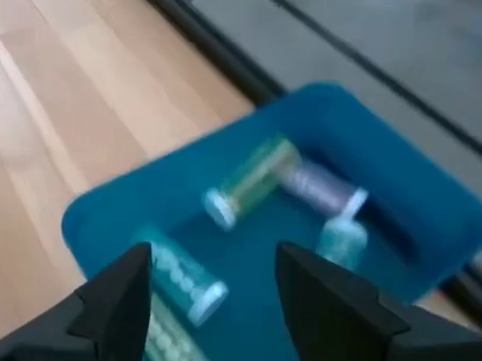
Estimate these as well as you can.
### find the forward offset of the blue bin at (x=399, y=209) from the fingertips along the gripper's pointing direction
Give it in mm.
117

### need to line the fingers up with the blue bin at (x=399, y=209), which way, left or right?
right

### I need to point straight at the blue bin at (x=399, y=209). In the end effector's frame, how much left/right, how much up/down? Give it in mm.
right by 120, down by 32

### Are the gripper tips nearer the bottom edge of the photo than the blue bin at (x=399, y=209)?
yes

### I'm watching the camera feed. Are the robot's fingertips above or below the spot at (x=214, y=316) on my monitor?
above

